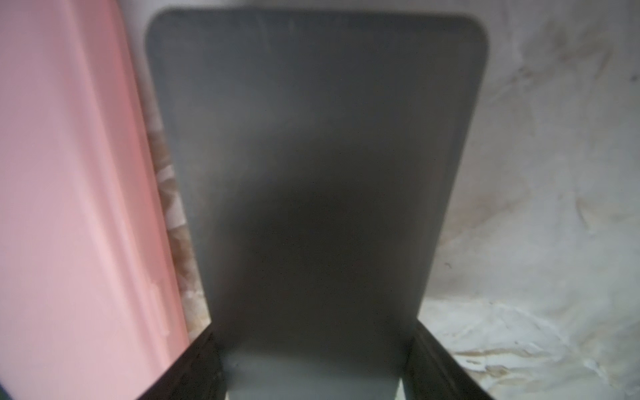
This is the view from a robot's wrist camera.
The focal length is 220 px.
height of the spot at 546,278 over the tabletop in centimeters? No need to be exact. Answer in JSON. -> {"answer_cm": 0}
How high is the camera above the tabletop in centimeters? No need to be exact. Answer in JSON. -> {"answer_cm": 8}
